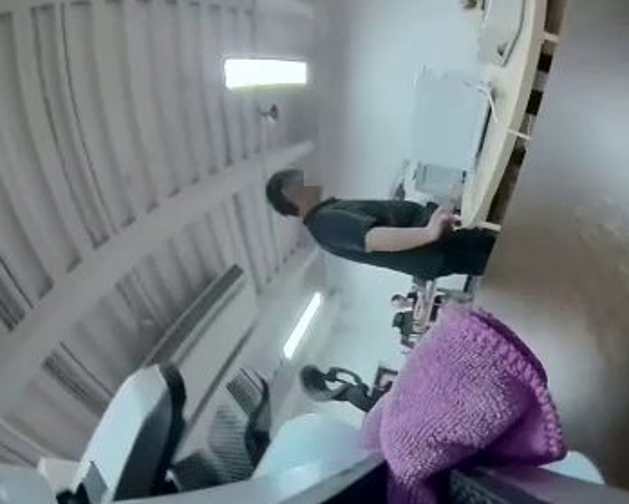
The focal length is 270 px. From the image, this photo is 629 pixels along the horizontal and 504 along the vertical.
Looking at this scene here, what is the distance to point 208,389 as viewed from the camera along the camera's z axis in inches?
96.81

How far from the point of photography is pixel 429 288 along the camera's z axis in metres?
2.683

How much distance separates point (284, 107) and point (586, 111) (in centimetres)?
379.8

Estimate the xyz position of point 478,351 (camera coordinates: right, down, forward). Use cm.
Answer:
(4.7, 2.8, 6.6)

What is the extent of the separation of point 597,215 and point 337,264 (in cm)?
452.1

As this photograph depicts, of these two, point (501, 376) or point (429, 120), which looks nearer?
point (501, 376)

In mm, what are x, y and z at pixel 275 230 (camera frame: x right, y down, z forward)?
(-523, -293, 3906)

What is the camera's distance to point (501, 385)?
57 mm

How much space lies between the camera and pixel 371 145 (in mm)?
3490

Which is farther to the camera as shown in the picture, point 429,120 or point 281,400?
point 281,400

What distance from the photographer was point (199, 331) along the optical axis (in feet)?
7.840

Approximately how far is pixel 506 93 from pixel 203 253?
8.860 feet

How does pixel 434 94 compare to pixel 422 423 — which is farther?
pixel 434 94

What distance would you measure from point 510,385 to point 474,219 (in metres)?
0.793

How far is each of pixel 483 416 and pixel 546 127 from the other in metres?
0.356

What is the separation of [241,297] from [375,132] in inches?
97.37

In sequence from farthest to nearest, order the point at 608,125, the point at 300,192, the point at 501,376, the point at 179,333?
the point at 179,333 > the point at 300,192 > the point at 608,125 > the point at 501,376

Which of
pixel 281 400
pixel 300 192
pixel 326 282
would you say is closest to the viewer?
pixel 300 192

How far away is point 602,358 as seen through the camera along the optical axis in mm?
89

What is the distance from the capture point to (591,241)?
0.131 meters

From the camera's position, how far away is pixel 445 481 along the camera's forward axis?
5.9cm

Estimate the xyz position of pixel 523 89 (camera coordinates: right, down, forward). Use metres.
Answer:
(0.372, -0.354, 0.421)

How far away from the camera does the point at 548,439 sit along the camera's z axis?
0.161ft
